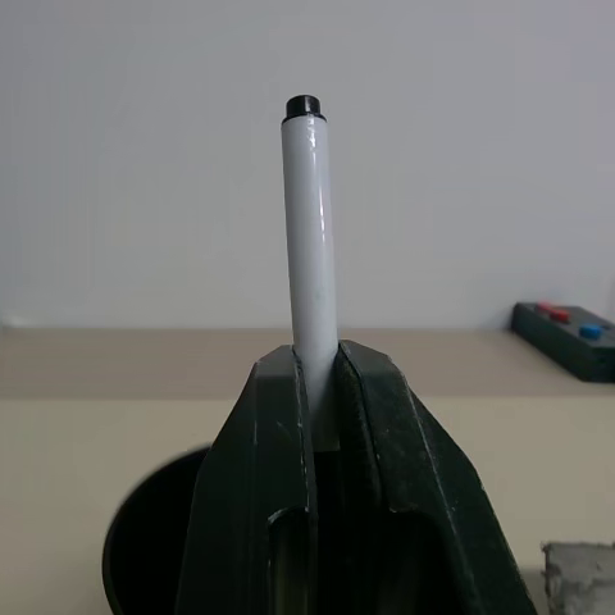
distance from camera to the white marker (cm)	9.3
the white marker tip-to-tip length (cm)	5.8
